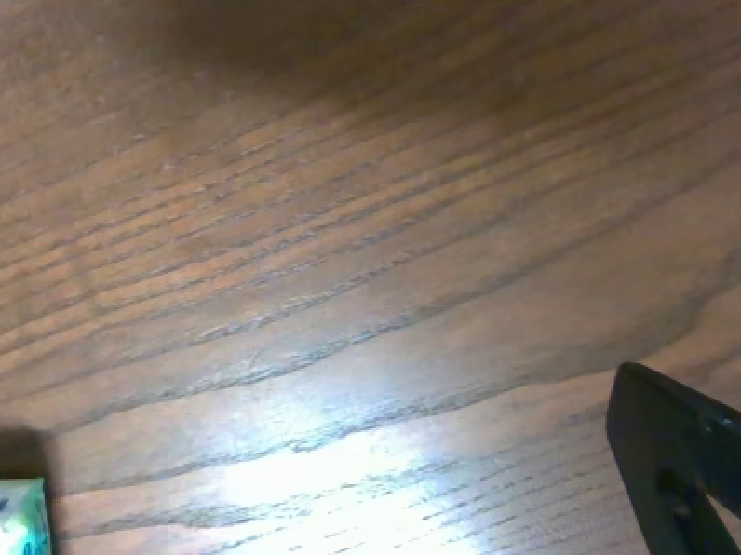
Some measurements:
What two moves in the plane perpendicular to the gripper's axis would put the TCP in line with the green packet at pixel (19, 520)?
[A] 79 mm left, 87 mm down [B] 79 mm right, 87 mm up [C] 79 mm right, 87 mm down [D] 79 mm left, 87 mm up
A
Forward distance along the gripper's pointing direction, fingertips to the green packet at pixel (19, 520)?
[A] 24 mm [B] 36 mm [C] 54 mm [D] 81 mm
C
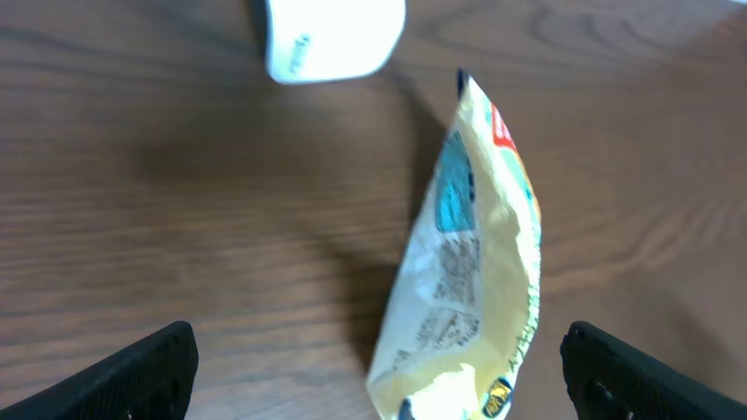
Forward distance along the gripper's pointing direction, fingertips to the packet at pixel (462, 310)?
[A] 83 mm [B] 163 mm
A
